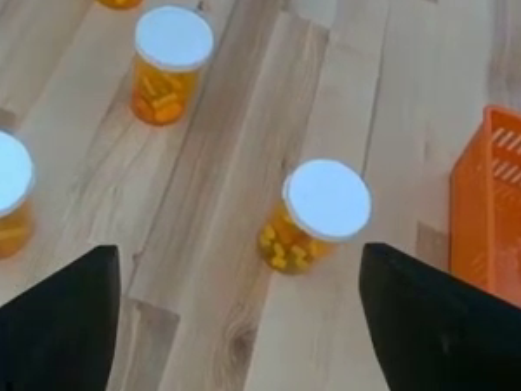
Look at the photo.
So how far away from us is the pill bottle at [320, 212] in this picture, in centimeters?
28.4 cm
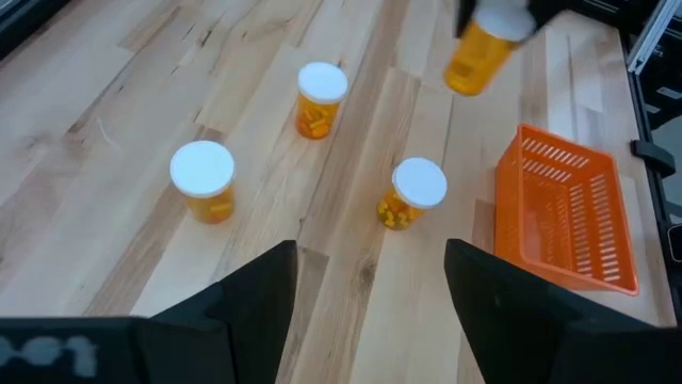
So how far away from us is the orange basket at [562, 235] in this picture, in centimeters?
37.2 cm
